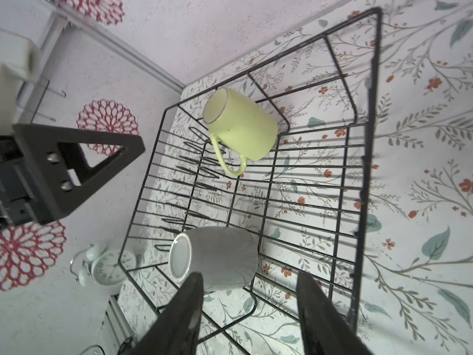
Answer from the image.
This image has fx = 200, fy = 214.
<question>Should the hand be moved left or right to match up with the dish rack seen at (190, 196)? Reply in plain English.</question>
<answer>Left, as far as I can tell.</answer>
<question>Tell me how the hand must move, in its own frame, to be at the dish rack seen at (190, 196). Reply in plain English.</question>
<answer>It's 14.4 cm left, 18.0 cm down and 34.0 cm forward in the gripper's frame.</answer>
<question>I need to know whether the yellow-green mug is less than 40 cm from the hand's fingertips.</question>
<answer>yes</answer>
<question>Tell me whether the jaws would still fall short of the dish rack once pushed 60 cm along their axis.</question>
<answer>no</answer>
